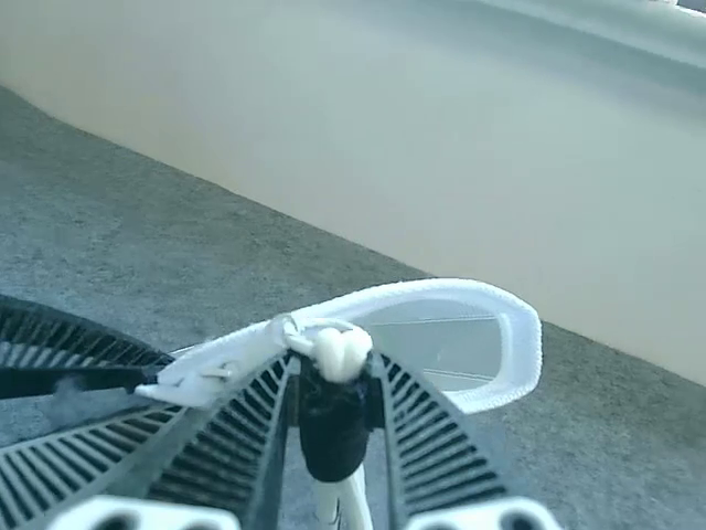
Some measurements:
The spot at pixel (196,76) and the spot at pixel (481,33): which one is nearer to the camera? spot at pixel (481,33)
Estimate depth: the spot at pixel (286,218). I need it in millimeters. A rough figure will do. 530
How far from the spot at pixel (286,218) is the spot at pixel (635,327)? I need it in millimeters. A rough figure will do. 359
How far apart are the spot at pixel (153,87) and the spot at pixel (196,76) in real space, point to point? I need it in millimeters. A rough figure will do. 57
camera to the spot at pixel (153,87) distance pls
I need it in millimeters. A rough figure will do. 522
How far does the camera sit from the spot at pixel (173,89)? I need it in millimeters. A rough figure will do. 515
